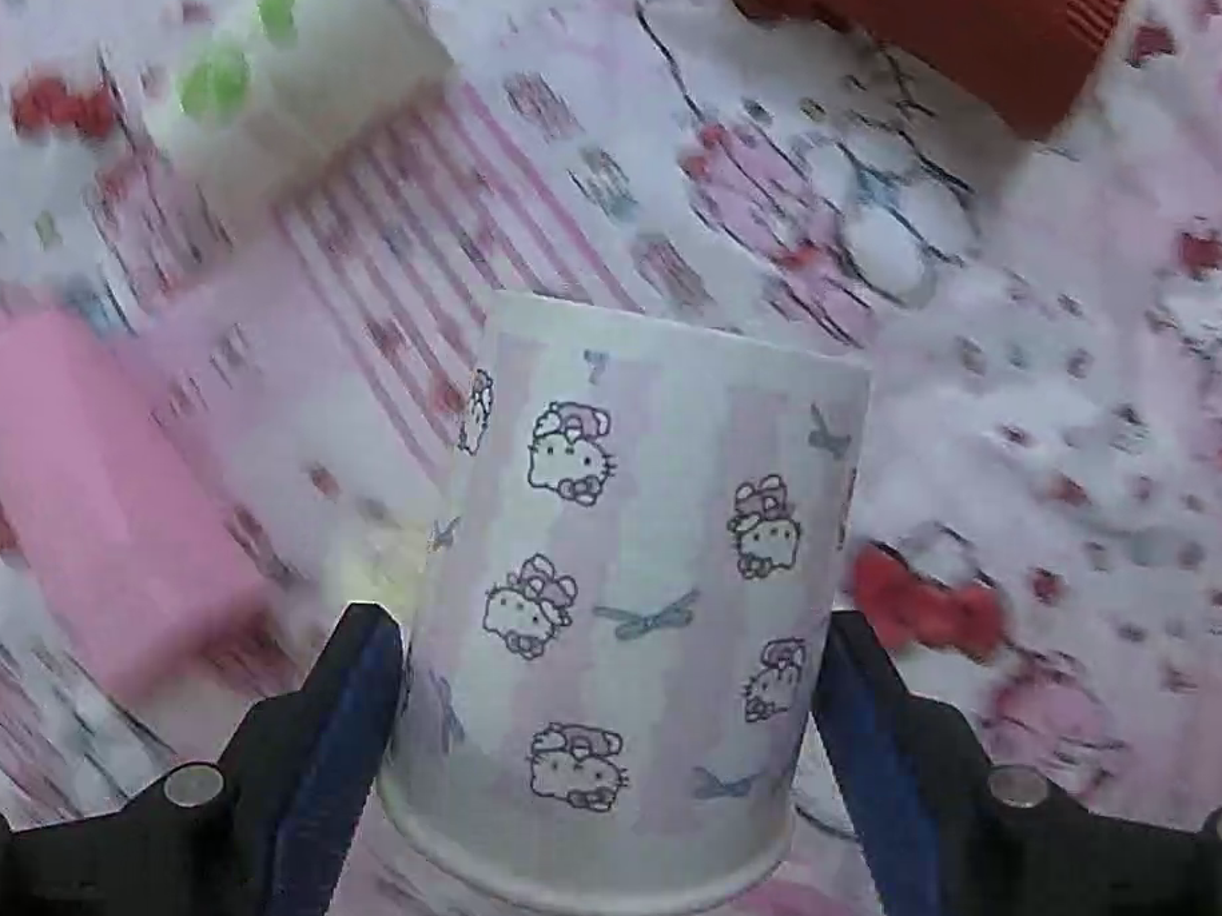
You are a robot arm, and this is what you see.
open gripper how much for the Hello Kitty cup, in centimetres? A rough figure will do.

5

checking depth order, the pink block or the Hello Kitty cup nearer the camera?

Hello Kitty cup

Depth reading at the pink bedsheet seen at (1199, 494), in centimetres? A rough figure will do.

23

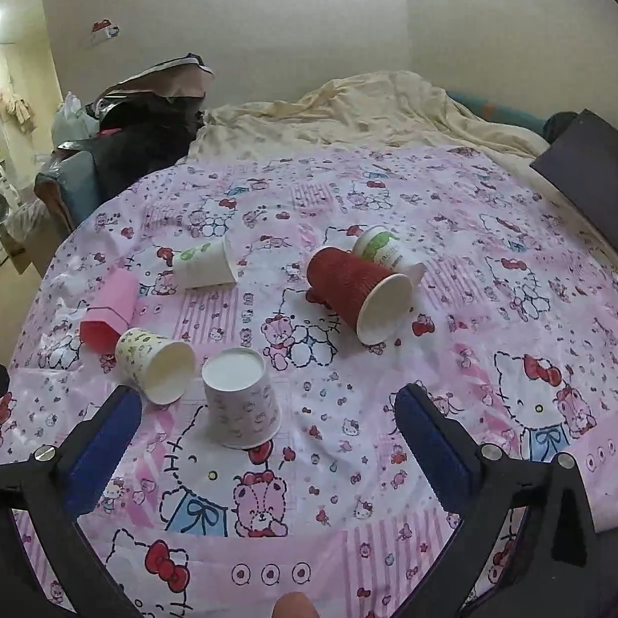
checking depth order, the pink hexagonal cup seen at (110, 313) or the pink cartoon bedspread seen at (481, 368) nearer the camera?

pink cartoon bedspread

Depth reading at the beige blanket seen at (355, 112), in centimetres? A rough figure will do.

117

